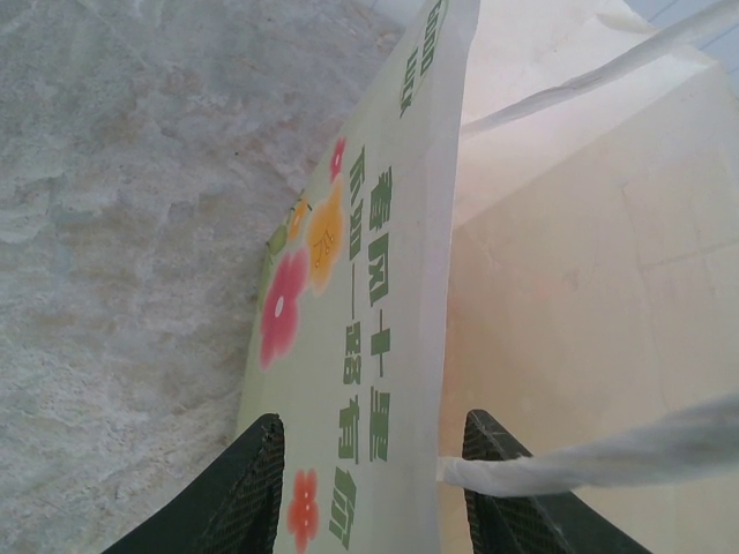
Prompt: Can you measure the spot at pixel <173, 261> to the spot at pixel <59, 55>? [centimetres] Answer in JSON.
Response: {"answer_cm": 17.1}

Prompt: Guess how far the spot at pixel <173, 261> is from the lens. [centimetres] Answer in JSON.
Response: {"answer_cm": 31.9}

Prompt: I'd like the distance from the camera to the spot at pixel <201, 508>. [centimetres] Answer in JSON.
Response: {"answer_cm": 5.9}

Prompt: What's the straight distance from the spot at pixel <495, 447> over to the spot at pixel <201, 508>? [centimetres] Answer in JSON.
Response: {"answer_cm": 4.6}

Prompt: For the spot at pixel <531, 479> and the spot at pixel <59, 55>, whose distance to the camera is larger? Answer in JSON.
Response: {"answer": "spot at pixel <59, 55>"}

